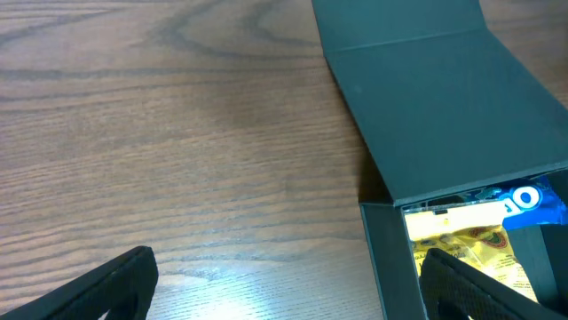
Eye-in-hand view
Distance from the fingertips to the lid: 0.239 m.
